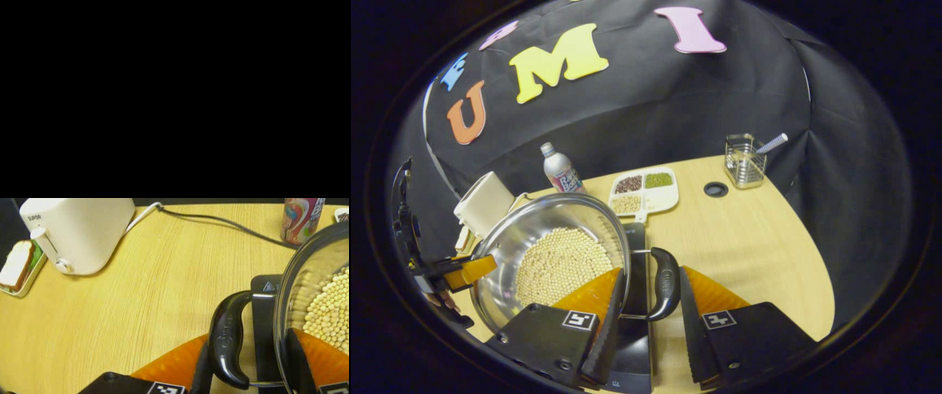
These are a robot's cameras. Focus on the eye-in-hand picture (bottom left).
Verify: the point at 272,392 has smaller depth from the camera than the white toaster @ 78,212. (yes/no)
yes

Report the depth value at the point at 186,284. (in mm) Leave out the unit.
294

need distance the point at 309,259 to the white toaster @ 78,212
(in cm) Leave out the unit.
30

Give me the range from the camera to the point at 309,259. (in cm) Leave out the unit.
15

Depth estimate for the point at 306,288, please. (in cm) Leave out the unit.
17

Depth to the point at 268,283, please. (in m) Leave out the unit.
0.19

